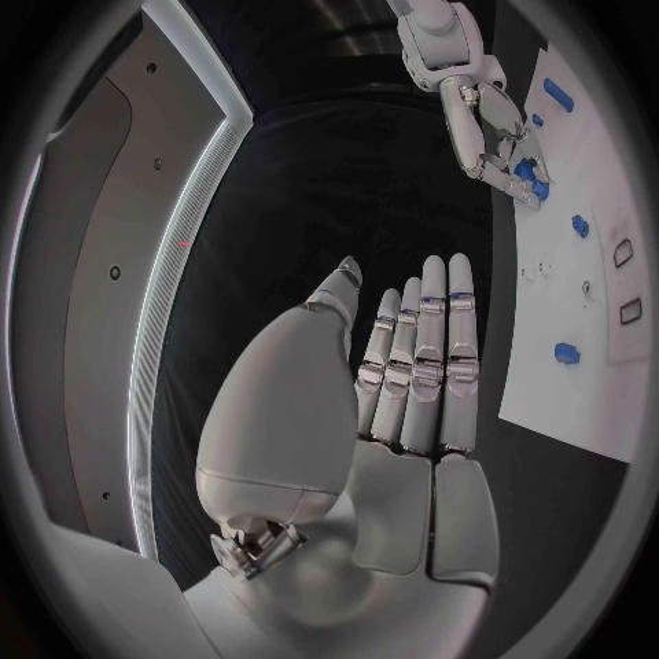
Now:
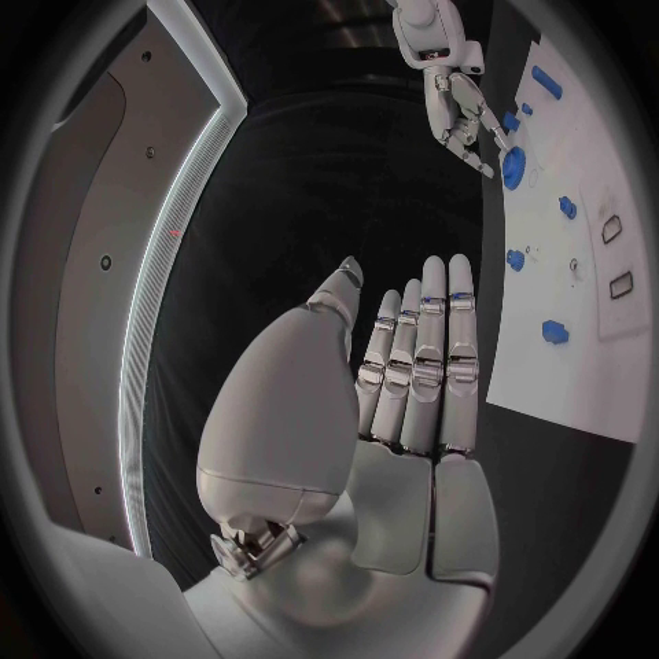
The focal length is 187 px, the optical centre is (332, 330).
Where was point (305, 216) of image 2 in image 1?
[313, 227]
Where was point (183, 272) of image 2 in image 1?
[191, 282]
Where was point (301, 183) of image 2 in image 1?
[309, 193]
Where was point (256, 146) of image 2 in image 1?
[263, 156]
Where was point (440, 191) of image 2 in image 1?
[448, 200]
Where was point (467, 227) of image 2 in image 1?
[476, 235]
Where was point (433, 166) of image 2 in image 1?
[440, 174]
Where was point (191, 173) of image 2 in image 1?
[199, 184]
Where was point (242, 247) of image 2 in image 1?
[250, 258]
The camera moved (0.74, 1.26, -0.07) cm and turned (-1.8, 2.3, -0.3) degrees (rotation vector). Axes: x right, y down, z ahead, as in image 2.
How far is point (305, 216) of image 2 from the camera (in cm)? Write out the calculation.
Same point in image 1: (313, 227)
Lens distortion: too large to triangulate
Depth by eye ≈ 68.9 cm
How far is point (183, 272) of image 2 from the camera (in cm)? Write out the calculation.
Same point in image 1: (191, 282)
Lens distortion: too large to triangulate
Depth by eye ≈ 88.2 cm
